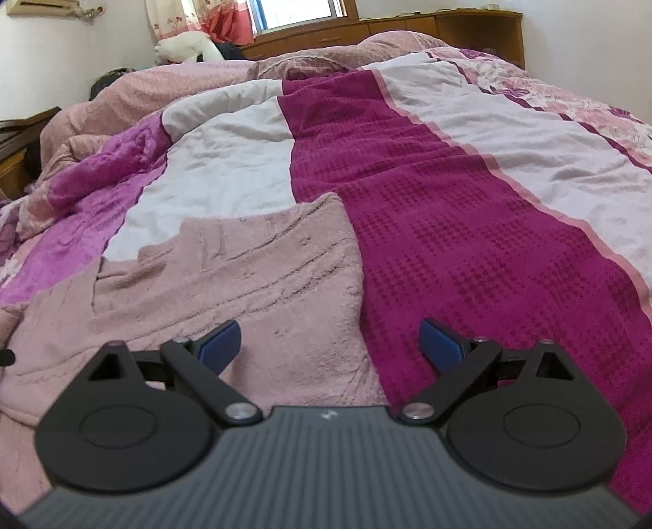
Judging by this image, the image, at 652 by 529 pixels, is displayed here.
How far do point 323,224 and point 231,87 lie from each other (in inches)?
21.04

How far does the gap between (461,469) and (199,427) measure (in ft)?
0.161

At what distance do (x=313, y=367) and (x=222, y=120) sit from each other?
0.539m

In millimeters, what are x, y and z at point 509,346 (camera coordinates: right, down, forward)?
(86, 46, 123)

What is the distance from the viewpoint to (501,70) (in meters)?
0.543

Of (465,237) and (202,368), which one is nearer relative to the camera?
(202,368)

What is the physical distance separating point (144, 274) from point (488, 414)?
0.961 ft

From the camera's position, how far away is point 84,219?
475 millimetres

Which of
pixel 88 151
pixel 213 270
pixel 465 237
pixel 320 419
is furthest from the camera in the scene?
pixel 88 151

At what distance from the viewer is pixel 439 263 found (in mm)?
185

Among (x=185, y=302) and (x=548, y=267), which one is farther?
(x=185, y=302)

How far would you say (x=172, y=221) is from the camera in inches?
12.71

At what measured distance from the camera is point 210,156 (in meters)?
0.478

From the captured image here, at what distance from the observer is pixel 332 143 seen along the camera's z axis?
397 millimetres

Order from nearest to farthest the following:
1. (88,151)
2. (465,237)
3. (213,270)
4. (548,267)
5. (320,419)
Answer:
(320,419)
(548,267)
(465,237)
(213,270)
(88,151)

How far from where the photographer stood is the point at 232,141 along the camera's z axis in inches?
19.38

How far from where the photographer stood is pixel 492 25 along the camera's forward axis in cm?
138.3

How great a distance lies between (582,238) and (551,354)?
0.145 metres

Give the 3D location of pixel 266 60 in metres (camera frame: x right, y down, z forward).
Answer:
(-0.160, -0.471, 0.629)

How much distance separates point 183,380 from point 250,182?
319mm

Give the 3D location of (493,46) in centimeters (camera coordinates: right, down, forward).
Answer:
(111.4, -140.6, 150.1)

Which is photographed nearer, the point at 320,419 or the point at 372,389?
the point at 320,419

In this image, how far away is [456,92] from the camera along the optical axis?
45.8cm
